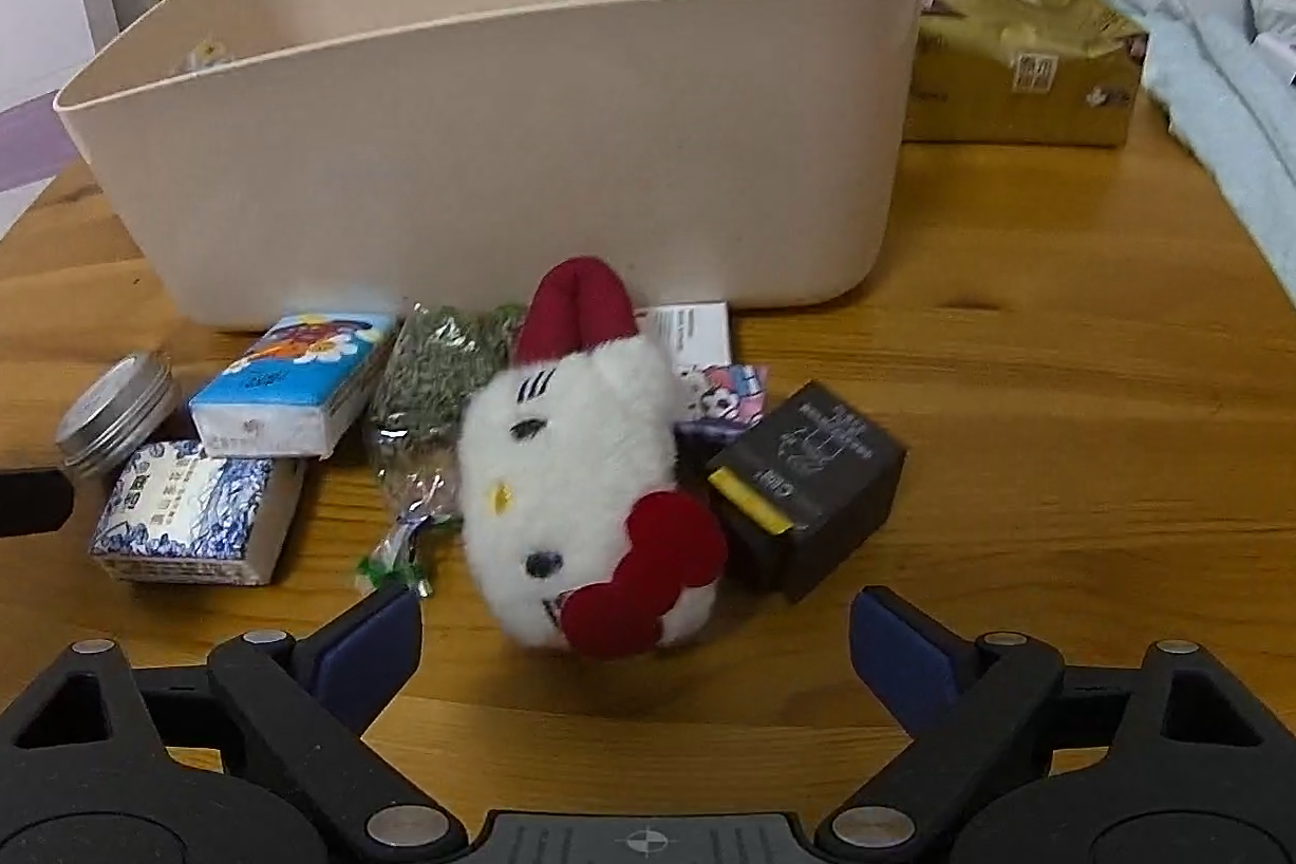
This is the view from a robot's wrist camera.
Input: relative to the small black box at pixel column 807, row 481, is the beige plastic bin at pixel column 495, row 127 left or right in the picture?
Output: Left.
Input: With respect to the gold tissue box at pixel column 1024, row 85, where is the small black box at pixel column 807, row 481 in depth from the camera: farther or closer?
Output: Closer.
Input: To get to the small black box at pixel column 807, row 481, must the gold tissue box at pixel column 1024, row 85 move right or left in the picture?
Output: Left.
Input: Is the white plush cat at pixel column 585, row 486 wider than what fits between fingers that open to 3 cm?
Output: Yes.
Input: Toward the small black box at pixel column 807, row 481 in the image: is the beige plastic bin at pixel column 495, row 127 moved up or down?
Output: Down.
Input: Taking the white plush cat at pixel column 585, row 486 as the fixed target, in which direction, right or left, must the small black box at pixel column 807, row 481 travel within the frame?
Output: Left.
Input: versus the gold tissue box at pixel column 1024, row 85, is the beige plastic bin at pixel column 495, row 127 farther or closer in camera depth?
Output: Closer.
